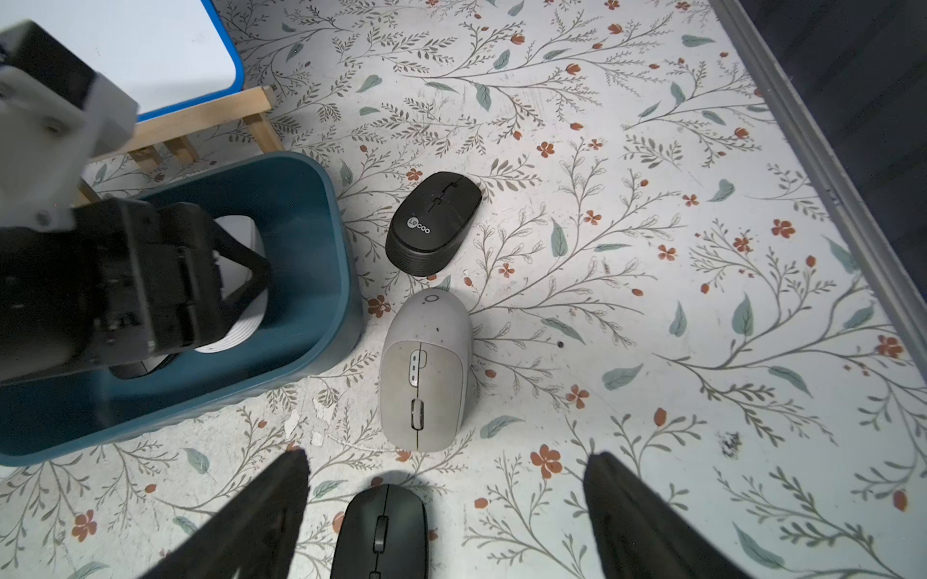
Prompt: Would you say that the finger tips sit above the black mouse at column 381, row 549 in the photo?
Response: yes

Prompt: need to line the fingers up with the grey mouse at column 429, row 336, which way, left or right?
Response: left

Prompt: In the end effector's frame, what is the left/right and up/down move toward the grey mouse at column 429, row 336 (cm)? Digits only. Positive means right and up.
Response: (-1.6, -3.8)

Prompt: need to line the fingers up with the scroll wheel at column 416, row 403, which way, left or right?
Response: left

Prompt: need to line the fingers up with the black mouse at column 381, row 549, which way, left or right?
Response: left

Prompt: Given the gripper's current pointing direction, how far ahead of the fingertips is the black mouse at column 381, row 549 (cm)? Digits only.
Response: 4.2

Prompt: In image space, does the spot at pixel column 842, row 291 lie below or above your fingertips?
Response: above

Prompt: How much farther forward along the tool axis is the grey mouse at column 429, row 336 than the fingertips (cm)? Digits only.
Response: 11.7

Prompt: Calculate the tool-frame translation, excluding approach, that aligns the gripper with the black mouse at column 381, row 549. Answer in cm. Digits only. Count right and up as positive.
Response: (-4.1, -12.6)

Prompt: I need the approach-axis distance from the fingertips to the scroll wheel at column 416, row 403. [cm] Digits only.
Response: 9.3

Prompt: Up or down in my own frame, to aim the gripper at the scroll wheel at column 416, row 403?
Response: down

